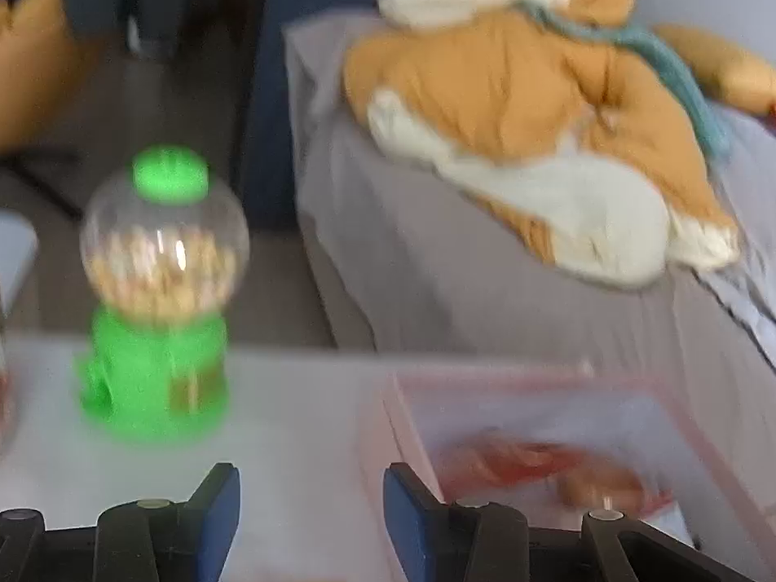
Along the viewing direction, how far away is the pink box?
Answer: 32.0 cm
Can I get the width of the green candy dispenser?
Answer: 6.9 cm
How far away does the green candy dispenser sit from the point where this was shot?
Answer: 28.3 cm
